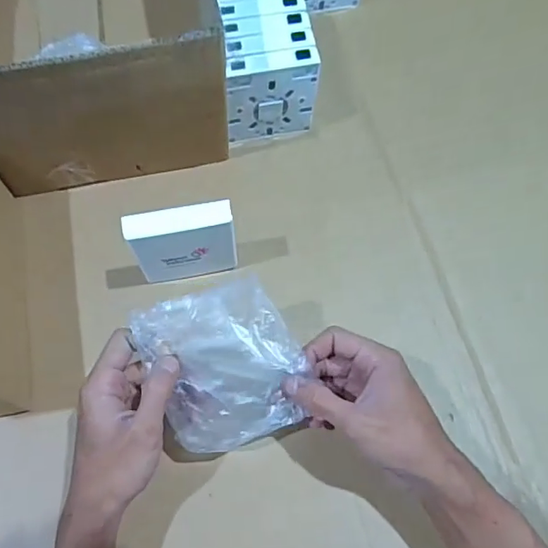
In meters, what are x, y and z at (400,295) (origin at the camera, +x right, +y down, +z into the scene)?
(0.114, 0.023, 0.472)

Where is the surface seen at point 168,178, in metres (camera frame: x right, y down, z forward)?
(-0.111, -0.095, 0.527)

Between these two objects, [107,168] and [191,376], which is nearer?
[191,376]

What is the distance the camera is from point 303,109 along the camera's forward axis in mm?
520

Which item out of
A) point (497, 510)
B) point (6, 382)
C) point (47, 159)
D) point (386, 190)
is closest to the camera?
point (497, 510)

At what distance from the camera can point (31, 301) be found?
0.451 m

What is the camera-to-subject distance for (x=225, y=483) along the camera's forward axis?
0.393m

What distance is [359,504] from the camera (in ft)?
1.276

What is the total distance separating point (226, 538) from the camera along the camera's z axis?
379mm

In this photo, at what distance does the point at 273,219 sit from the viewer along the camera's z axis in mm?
505

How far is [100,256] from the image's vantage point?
0.482 m

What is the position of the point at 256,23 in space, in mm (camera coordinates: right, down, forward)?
(-19, -223, 487)

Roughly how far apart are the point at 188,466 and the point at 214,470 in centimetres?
2.1

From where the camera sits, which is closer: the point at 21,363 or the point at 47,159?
the point at 21,363

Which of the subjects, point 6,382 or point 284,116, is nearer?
point 6,382

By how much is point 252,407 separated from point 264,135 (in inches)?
11.51

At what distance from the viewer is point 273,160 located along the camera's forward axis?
532 millimetres

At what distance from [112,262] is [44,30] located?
295 mm

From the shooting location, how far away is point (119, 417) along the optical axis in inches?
12.70

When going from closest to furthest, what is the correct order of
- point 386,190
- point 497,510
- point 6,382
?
point 497,510, point 6,382, point 386,190

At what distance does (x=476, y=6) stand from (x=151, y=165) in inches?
16.92

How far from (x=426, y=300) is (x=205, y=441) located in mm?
239

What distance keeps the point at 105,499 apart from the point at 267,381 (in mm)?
139
